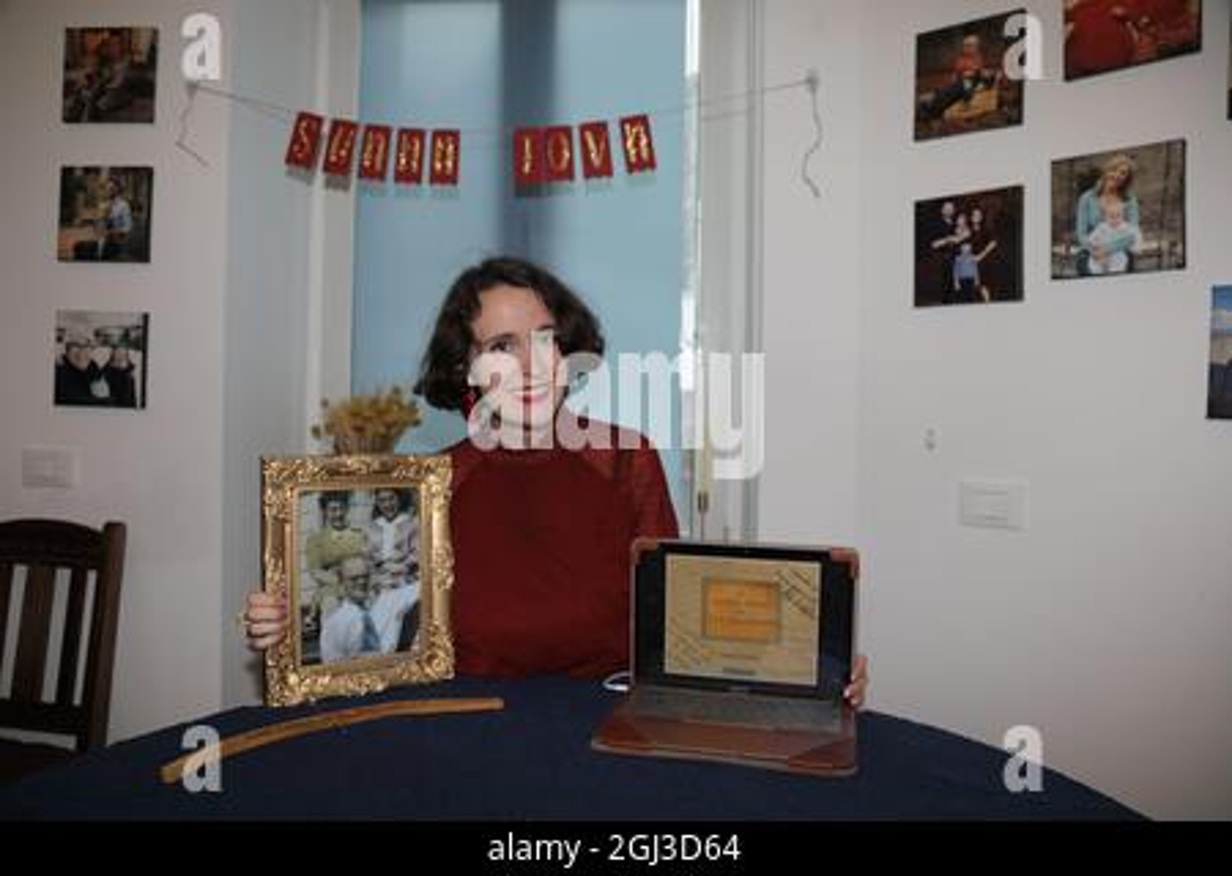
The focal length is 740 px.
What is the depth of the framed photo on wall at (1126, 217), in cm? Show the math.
Opposite edges: (1119, 148), (1119, 275)
Real span: about 25.2 cm
Span in the image = 275 - 148 = 127 px
Depth = focal length * real span / span in the image = 740 * 25.2 / 127 = 146.8 cm
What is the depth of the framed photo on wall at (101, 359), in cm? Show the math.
Opposite edges: (101, 311), (101, 407)
Real span: about 23.5 cm
Span in the image = 407 - 311 = 96 px
Depth = focal length * real span / span in the image = 740 * 23.5 / 96 = 181.1 cm
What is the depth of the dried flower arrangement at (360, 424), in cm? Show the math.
Opposite edges: (312, 435), (421, 412)
Real span: about 18.5 cm
Span in the image = sqrt((421 - 312)^2 + (435 - 412)^2) = 111 px
Depth = focal length * real span / span in the image = 740 * 18.5 / 111 = 123.3 cm
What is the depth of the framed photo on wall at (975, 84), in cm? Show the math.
Opposite edges: (1023, 10), (914, 140)
Real span: about 38.1 cm
Span in the image = sqrt((1023 - 914)^2 + (140 - 10)^2) = 170 px
Depth = focal length * real span / span in the image = 740 * 38.1 / 170 = 165.8 cm
